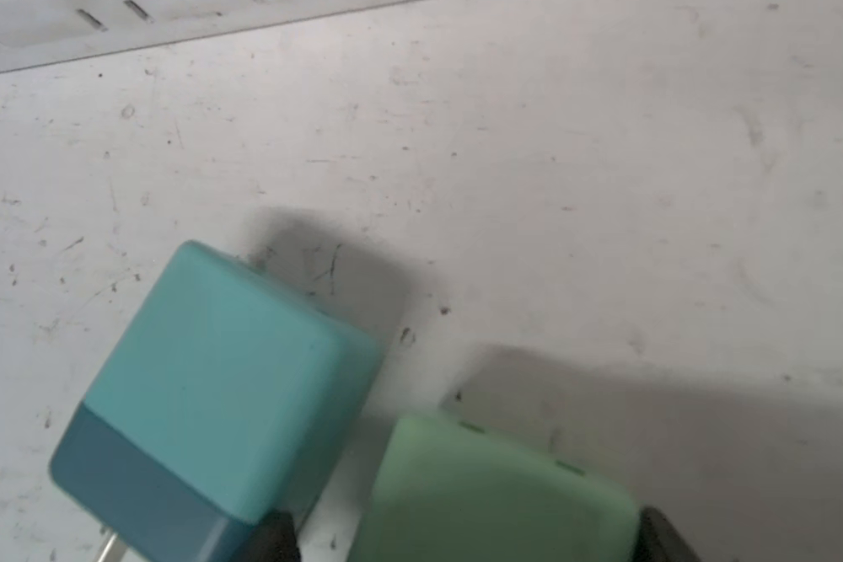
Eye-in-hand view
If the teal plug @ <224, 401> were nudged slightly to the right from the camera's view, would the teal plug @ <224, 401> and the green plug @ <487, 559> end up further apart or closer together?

closer together

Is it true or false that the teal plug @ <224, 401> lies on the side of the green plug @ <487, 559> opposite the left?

false

